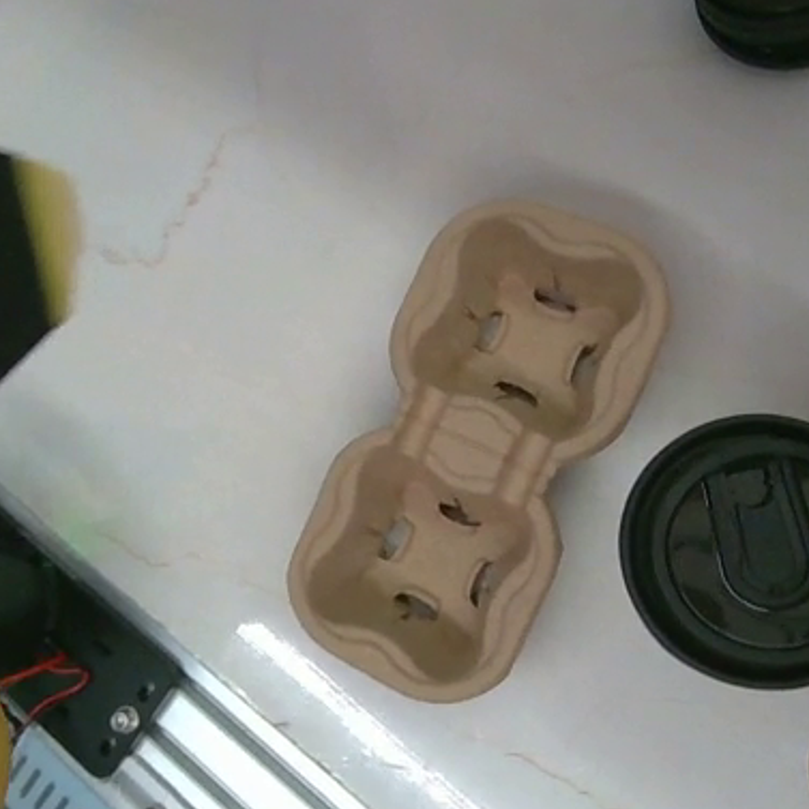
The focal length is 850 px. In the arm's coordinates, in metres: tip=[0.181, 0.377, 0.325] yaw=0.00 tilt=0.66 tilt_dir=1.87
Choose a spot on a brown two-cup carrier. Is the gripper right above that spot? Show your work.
Brown two-cup carrier: pixel (479, 451)
Spot straight below the gripper: (557, 608)
Gap right in the picture ≈ -0.028 m
Gap up in the picture ≈ 0.066 m
Picture right, in the arm's axes = (cos(yaw), sin(yaw)) = (cos(0.00), sin(0.00)) = (1.000, 0.000)
Picture up, in the arm's axes = (-sin(yaw), cos(yaw)) = (0.000, 1.000)
Move = gap right * picture right + gap up * picture up = -0.028 * (1.000, 0.000) + 0.066 * (0.000, 1.000) = (-0.028, 0.066) m
Goal = tip + move = (0.181, 0.377) + (-0.028, 0.066) = (0.153, 0.443) m
Distance to move = sqrt((-0.028)^2 + 0.066^2) = 0.072 m
Lined up (within 0.02 m)? 0.072 >= 0.02, so no
